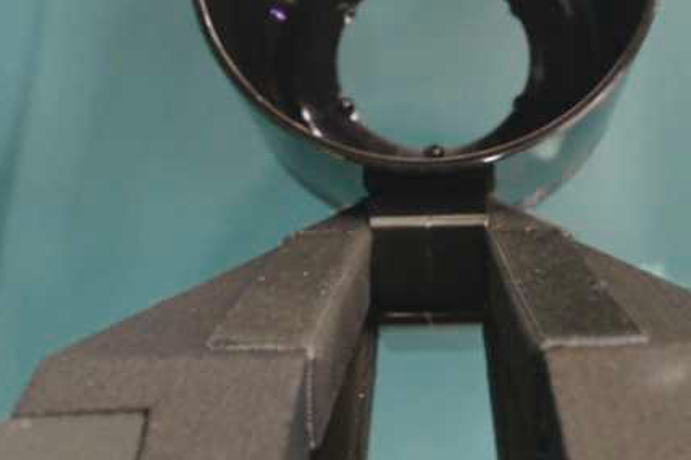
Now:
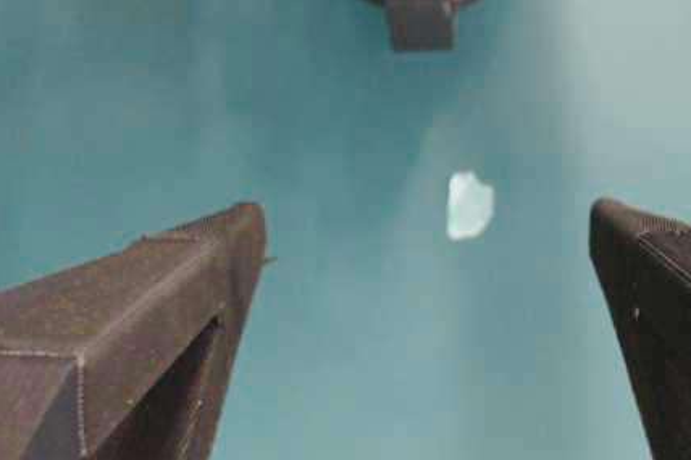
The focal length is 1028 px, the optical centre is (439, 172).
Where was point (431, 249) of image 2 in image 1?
hidden
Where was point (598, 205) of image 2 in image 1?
moved
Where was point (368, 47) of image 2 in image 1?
hidden
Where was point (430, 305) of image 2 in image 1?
hidden
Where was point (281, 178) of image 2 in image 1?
hidden
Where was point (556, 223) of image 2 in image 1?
out of view
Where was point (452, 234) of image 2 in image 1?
hidden
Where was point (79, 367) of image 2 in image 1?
on the gripper
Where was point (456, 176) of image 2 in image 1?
hidden
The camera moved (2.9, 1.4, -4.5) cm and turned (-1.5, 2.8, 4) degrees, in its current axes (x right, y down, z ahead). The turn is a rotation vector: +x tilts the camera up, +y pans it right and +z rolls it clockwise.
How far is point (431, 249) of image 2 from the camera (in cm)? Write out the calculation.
Same point in image 1: hidden, so can't triangulate
Estimated depth ≈ 27.7 cm
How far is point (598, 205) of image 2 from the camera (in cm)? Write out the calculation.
Same point in image 1: it moved, so can't triangulate
Estimated depth ≈ 16.0 cm
